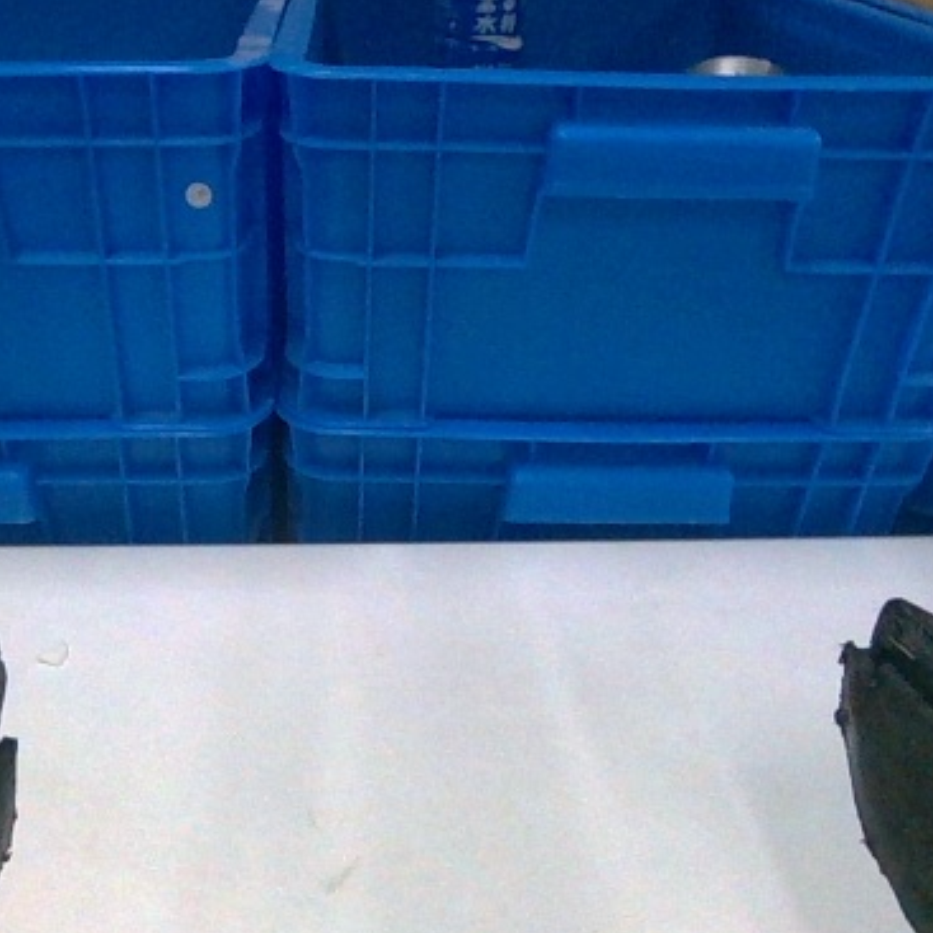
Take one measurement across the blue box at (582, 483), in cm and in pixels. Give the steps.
True size ≈ 29.9 cm
Edge pixels: (287, 477), (909, 490)
Apparent size = √((909 − 287)² + (490 − 477)²) = 622 px
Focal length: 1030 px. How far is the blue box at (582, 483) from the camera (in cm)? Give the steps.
Distance from the camera = focal length × true size ÷ apparent size = 1030 × 29.9 ÷ 622 = 49.5 cm
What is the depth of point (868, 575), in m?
0.46
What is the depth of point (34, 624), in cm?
42.8
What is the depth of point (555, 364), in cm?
45.3
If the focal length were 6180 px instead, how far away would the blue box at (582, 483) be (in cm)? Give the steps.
Distance from the camera = focal length × true size ÷ apparent size = 6180 × 29.9 ÷ 622 = 297.1 cm
